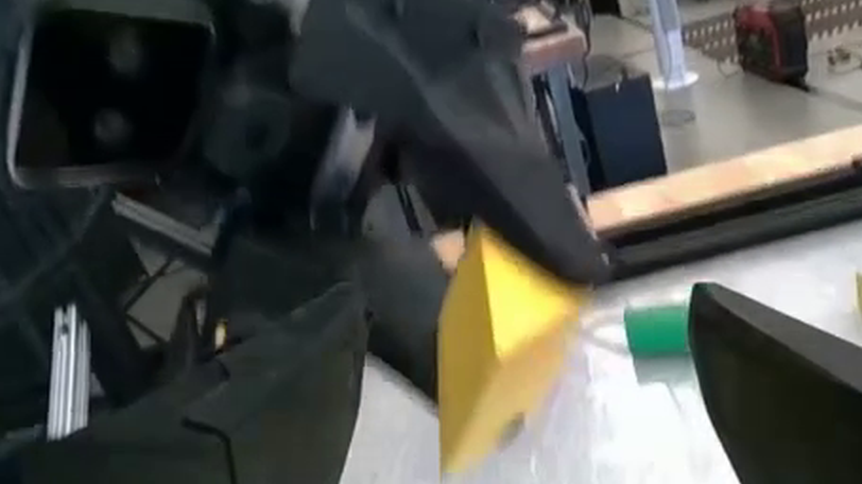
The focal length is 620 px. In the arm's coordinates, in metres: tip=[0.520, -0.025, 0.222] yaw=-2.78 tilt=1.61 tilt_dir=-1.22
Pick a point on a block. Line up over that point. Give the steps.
Block: at (501, 339)
Where the gripper would land: (534, 323)
Gap right in the picture ≈ -0.006 m
Gap up in the picture ≈ -0.003 m
Picture right, in the arm's axes = (cos(yaw), sin(yaw)) = (cos(-2.78), sin(-2.78)) = (-0.935, -0.354)
Picture up, in the arm's axes = (-sin(yaw), cos(yaw)) = (0.354, -0.935)
Move = gap right × picture right + gap up × picture up = -0.006 × (-0.935, -0.354) + (-0.003) × (0.354, -0.935) = (0.005, 0.005) m
Goal = tip + move = (0.520, -0.025) + (0.005, 0.005) = (0.525, -0.020) m
Length of the move = √(0.005² + 0.005²) = 0.007 m
Lined up before the move (within 0.02 m)? 0.007 < 0.02, so yes
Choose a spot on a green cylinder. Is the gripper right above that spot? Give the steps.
Green cylinder: at (662, 328)
Where the gripper would land: (534, 323)
Gap right in the picture ≈ 0.071 m
Gap up in the picture ≈ 0.266 m
Picture right, in the arm's axes = (cos(yaw), sin(yaw)) = (cos(-2.78), sin(-2.78)) = (-0.935, -0.354)
Picture up, in the arm's axes = (-sin(yaw), cos(yaw)) = (0.354, -0.935)
Move = gap right × picture right + gap up × picture up = 0.071 × (-0.935, -0.354) + 0.266 × (0.354, -0.935) = (0.028, -0.274) m
Goal = tip + move = (0.520, -0.025) + (0.028, -0.274) = (0.548, -0.299) m
Length of the move = √(0.028² + (-0.274)²) = 0.275 m
Lined up (within 0.02 m)? 0.275 ≥ 0.02, so no
